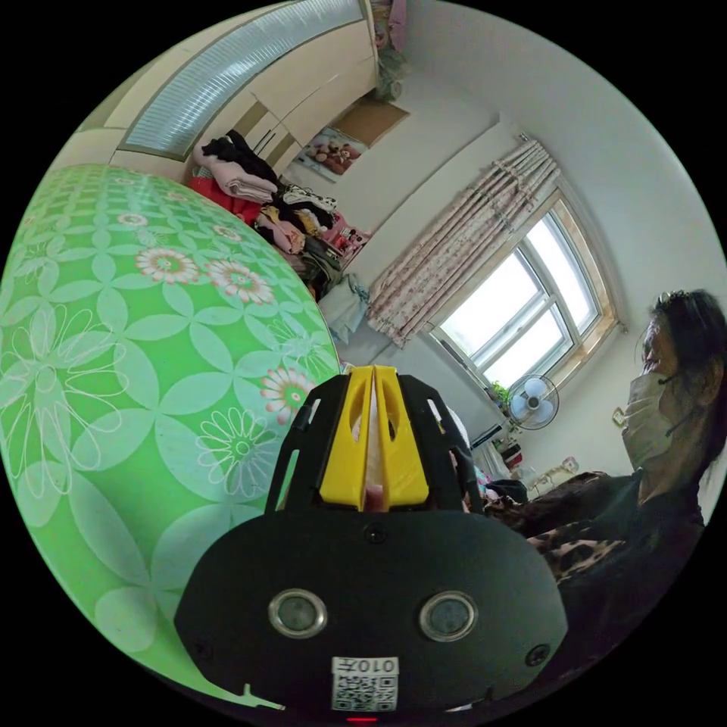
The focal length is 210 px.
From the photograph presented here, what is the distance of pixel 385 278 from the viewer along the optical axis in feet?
6.285

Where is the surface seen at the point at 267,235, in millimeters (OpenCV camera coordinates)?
(-728, -1005, 1309)

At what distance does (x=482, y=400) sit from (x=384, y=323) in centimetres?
166.2

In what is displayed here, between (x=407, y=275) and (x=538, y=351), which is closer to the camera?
(x=407, y=275)

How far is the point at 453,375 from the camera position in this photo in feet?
7.891

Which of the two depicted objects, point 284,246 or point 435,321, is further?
point 435,321

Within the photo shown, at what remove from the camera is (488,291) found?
231.7 cm

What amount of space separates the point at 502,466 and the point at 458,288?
2323 millimetres

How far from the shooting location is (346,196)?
172.2 cm

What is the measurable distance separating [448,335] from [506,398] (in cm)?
117.3

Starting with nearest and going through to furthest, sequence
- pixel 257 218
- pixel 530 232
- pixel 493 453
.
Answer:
pixel 257 218 → pixel 530 232 → pixel 493 453

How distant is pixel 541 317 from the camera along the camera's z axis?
229.8 centimetres

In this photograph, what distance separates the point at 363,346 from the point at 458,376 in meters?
1.191

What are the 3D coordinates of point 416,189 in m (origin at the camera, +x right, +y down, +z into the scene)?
(0.505, -1.787, 1.620)

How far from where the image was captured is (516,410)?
204.8 cm

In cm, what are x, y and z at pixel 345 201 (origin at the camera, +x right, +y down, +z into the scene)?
(-19.6, -171.0, 174.7)

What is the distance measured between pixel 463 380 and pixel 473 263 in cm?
133.5

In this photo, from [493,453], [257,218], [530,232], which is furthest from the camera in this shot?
[493,453]

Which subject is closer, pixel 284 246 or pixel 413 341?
pixel 284 246

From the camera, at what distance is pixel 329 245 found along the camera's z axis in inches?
72.80

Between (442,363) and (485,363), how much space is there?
769 millimetres

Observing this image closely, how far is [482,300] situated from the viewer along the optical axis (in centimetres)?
237.5

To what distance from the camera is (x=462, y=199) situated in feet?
4.699
